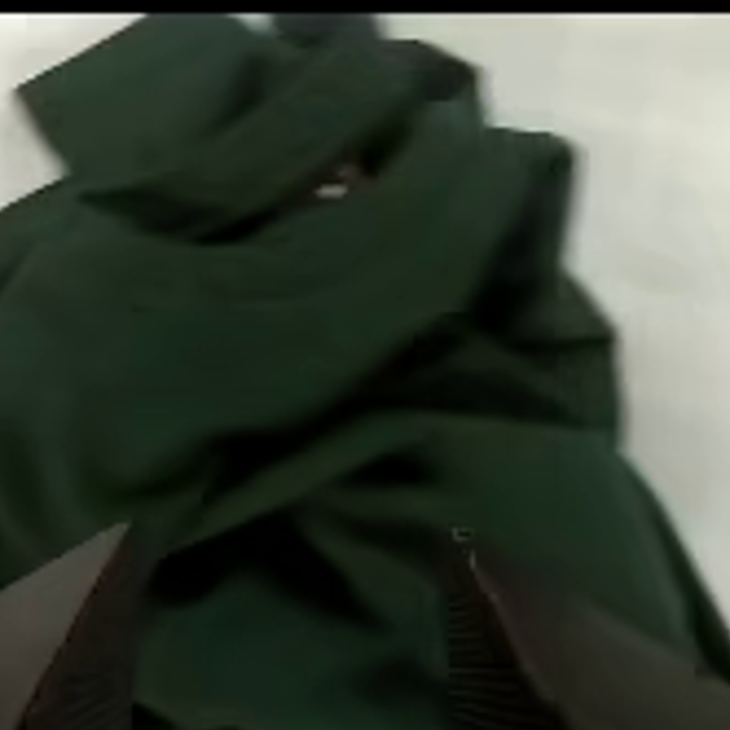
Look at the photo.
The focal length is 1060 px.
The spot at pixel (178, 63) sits 34.8 cm from the camera.
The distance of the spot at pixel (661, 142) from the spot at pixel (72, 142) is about 20.0 cm.
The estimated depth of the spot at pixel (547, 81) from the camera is 37.2 cm.
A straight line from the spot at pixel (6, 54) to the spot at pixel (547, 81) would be 19.4 cm long.
